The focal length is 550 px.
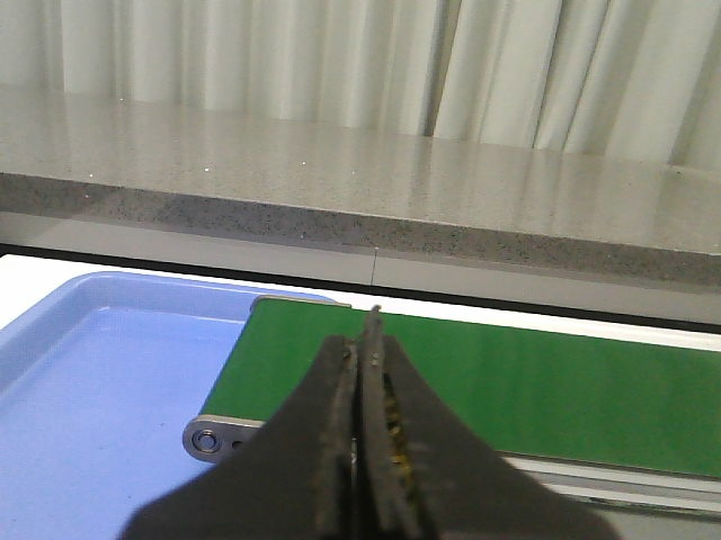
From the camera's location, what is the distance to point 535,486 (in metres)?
0.064

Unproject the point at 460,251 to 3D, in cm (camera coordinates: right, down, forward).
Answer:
(10.9, 0.7, 61.2)

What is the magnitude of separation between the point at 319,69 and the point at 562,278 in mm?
710

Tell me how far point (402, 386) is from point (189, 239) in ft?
1.857

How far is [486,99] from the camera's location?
3.845ft

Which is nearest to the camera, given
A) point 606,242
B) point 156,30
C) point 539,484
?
point 539,484

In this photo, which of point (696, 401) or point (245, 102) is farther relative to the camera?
point (245, 102)

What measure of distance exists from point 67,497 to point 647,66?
121.5 cm

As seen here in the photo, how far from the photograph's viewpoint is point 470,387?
0.358 meters

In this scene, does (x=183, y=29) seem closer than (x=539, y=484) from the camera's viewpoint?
No

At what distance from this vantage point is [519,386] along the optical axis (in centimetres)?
36.5

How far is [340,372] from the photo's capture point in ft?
0.328

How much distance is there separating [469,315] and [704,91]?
88.2 cm

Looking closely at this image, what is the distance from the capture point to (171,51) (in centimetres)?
108.3

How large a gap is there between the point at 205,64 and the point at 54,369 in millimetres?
783

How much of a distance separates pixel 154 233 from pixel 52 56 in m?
0.678

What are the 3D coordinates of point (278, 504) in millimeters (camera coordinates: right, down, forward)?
(-9, 28, 59)

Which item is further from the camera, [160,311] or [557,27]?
[557,27]

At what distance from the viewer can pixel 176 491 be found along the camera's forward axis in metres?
0.062

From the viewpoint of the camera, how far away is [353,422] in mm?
95

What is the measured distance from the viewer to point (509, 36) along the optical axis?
111.2cm

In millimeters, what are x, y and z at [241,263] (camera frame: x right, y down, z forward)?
(-138, 22, 634)

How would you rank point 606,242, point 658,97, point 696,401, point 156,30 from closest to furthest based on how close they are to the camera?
1. point 696,401
2. point 606,242
3. point 156,30
4. point 658,97
